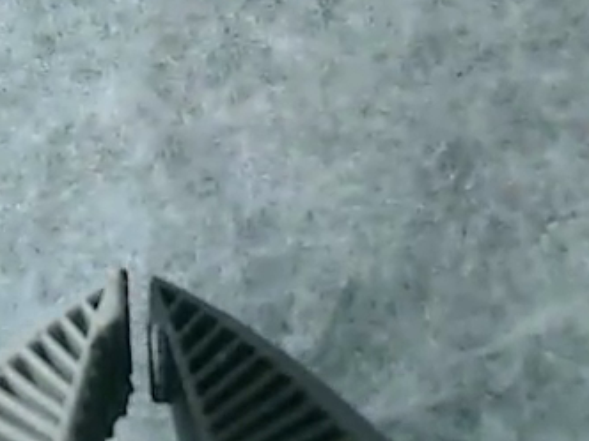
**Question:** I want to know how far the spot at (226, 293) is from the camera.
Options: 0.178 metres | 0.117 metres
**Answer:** 0.178 metres

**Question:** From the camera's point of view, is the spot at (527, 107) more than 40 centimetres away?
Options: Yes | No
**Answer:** No

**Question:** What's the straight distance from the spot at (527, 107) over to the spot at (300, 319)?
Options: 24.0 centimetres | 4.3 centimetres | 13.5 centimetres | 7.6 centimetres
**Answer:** 7.6 centimetres

